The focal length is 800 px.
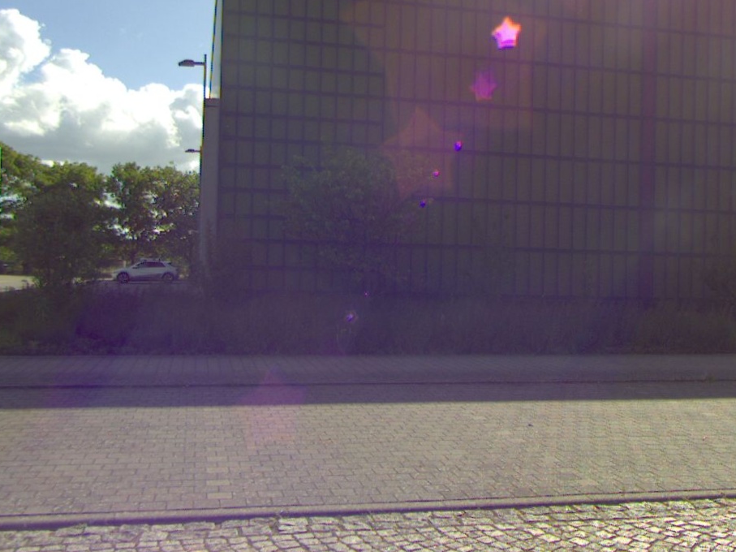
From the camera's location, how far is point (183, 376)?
8913 mm

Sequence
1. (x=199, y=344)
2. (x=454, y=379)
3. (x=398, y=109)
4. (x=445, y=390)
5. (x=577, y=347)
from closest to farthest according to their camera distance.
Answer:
1. (x=445, y=390)
2. (x=454, y=379)
3. (x=199, y=344)
4. (x=577, y=347)
5. (x=398, y=109)

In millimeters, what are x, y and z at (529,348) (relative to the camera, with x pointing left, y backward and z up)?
(-2440, -12009, -1048)

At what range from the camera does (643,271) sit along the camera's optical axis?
21.6m

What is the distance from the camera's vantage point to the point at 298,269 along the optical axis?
19556mm

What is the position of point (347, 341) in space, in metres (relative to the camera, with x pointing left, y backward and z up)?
(0.32, -12.71, -0.99)

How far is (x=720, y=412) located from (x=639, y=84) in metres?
15.7

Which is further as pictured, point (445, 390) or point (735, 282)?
point (735, 282)

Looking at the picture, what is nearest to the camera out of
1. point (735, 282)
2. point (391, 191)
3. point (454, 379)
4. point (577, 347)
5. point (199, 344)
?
point (454, 379)

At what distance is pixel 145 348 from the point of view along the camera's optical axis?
433 inches

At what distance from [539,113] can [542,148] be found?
2.98ft

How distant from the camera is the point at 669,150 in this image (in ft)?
71.2

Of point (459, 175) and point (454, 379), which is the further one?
point (459, 175)

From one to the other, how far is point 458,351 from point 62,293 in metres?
7.02

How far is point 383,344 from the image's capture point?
12192mm

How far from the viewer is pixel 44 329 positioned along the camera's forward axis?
1185 cm

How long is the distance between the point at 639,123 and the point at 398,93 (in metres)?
6.78

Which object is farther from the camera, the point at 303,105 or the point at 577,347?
the point at 303,105

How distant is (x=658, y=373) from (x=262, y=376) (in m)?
4.96

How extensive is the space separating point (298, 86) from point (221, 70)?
1854 mm

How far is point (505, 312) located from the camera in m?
13.5

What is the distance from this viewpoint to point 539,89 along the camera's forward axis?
68.3 feet

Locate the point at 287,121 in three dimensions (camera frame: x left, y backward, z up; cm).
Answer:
(195, -1943, 361)
